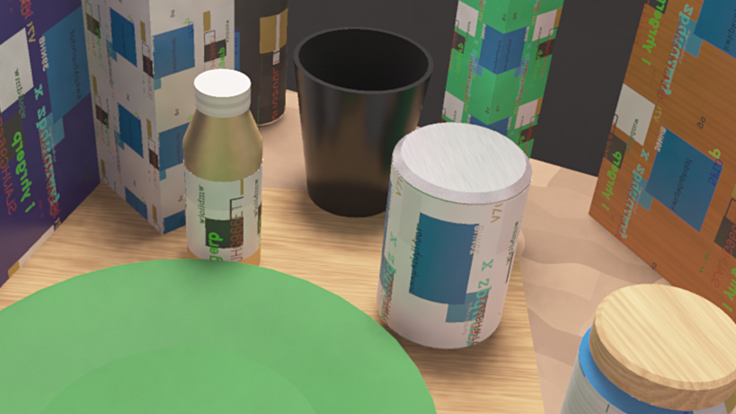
<question>How far away does the spot at pixel (305,283) sit from the point where this was shot? Round it. Spell it out.</question>
<answer>Fifty-five centimetres</answer>
<question>What distance is the jar at (654,368) from the camera at? Round it. Spell it out.</question>
<answer>Thirty-six centimetres</answer>
<question>The can at (450,233) from the bottle at (223,171), distance? Round it. Spell it out.</question>
<answer>Thirteen centimetres</answer>
<question>please estimate depth for the can at (450,233)
Round it. Spell it out.</question>
<answer>Fifty centimetres</answer>
